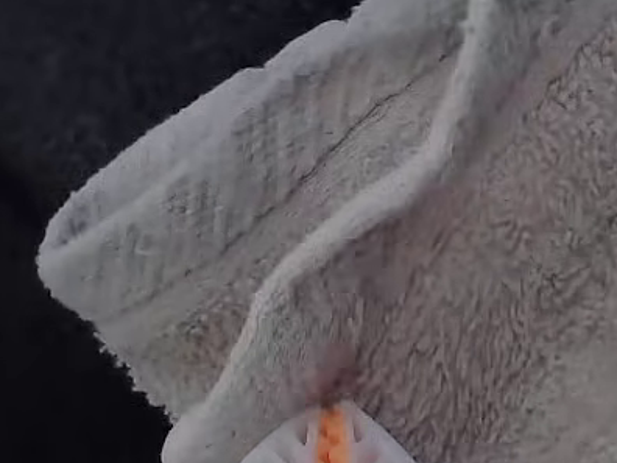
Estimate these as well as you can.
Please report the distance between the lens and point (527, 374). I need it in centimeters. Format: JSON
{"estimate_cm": 13.7}

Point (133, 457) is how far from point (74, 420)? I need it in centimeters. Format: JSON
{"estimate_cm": 3.0}

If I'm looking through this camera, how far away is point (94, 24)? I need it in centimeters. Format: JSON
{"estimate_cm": 29.6}

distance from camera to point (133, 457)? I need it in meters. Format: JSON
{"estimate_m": 0.211}

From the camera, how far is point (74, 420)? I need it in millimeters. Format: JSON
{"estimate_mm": 231}

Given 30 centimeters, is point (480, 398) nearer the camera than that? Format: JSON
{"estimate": true}

